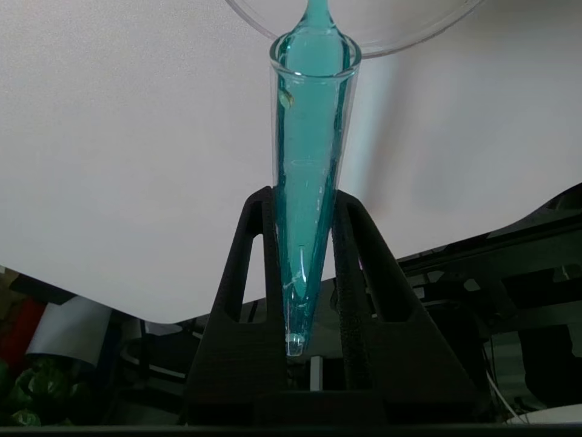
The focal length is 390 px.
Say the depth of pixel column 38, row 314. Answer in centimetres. I'd say 215.4 centimetres.
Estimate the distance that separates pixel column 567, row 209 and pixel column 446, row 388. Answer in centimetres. Roughly 23.8 centimetres in a straight line.
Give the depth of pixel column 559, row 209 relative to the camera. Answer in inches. Roughly 9.9 inches from the viewpoint.
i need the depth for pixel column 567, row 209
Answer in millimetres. Pixel column 567, row 209 sits about 254 millimetres away.
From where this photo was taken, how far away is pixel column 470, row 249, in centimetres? Looks like 29.1 centimetres.
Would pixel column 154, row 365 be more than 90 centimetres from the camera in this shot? Yes
